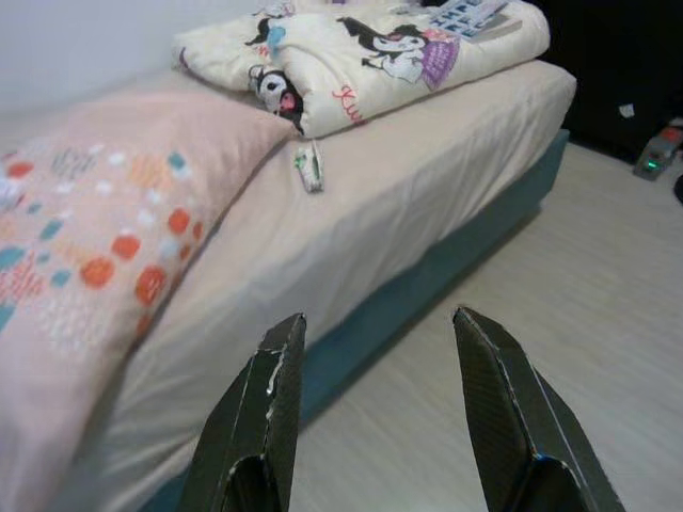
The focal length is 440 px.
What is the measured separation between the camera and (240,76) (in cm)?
96.7

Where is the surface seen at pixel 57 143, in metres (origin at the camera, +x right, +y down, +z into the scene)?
(-0.395, -0.152, 0.590)

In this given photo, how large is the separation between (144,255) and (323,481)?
57.5 centimetres

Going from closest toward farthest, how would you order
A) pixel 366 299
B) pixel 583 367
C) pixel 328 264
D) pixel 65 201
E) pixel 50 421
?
pixel 50 421 → pixel 65 201 → pixel 328 264 → pixel 366 299 → pixel 583 367

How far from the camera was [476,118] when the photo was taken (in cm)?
83.9

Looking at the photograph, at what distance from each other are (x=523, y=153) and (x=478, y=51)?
0.242 m

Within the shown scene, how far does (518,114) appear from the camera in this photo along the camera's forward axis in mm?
877

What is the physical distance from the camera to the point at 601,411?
88.1cm

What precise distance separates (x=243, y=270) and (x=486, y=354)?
20.52 inches

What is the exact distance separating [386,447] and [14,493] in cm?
63.4

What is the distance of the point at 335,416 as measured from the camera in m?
0.922

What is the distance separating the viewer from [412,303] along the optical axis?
960mm

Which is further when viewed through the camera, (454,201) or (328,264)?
(454,201)

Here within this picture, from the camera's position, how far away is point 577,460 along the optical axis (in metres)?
0.068

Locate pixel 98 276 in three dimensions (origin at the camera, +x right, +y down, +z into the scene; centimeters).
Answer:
(-26.4, 2.4, 46.3)

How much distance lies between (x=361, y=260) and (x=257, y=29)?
81.5 cm

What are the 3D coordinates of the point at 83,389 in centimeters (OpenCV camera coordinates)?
(-25.3, 13.1, 41.6)

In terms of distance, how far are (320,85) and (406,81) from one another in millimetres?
177

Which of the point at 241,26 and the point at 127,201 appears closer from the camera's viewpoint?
the point at 127,201

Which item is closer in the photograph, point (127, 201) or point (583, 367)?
point (127, 201)

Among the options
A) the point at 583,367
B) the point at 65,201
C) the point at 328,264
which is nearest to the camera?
the point at 65,201

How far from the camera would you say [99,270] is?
0.467m

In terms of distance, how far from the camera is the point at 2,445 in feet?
1.294
